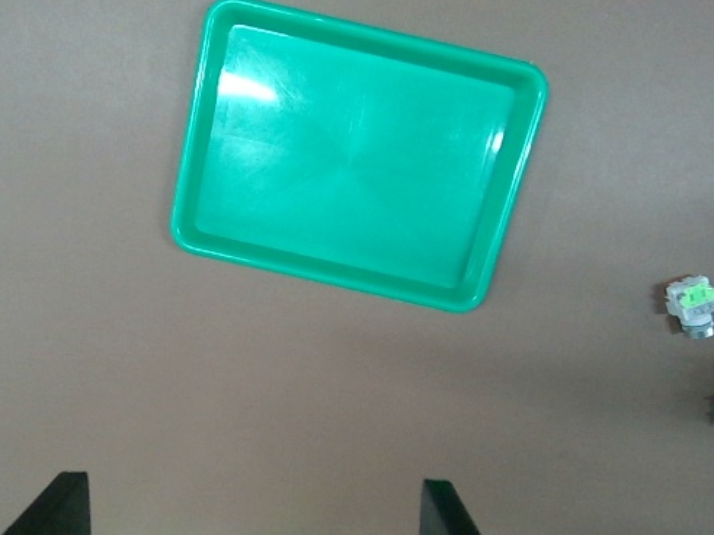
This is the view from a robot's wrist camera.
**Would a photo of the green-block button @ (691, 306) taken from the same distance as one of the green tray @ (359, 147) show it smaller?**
yes

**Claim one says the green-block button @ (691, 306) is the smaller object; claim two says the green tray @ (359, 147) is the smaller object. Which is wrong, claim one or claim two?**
claim two

